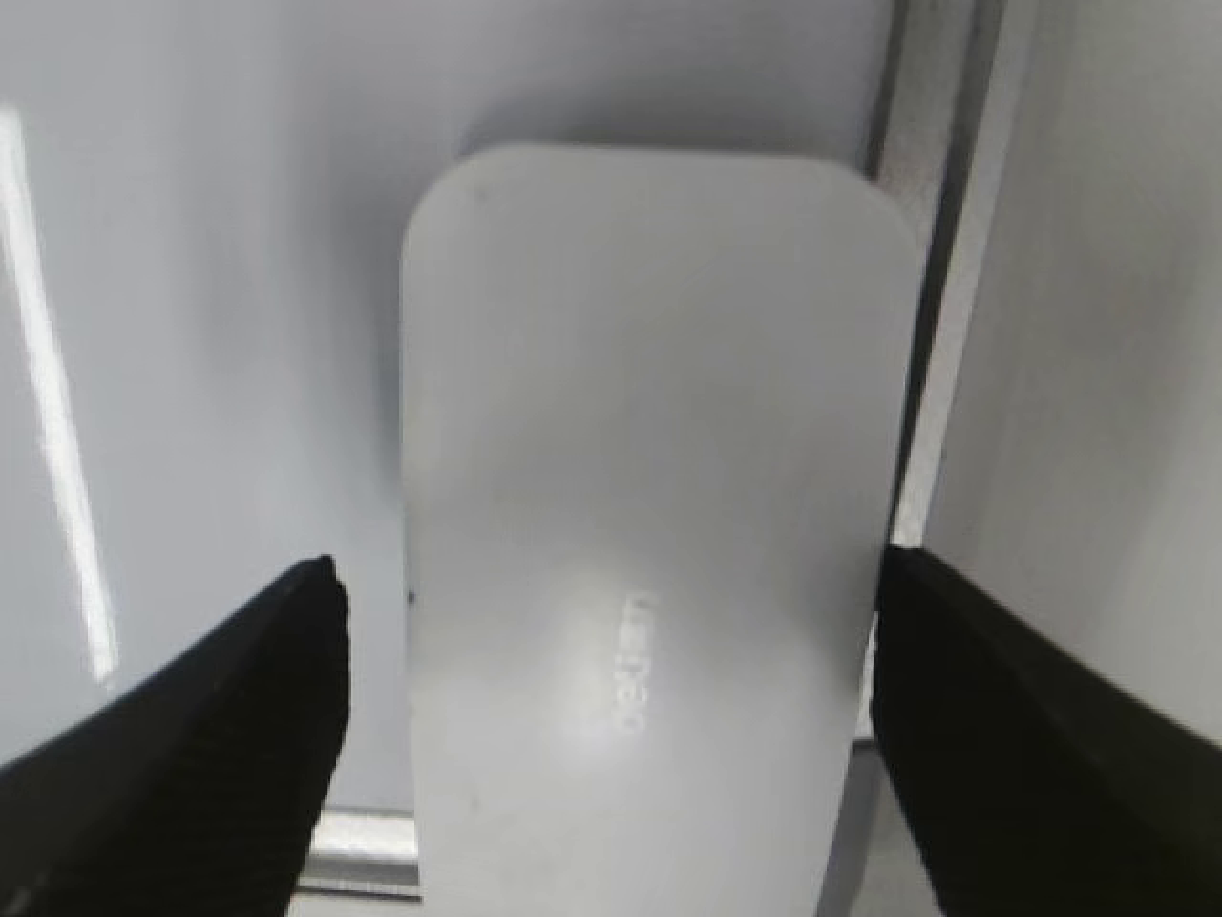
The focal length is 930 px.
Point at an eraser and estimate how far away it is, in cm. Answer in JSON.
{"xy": [652, 476], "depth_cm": 11.6}
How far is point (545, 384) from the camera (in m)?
0.114
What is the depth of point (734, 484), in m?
0.116
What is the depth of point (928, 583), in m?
0.107
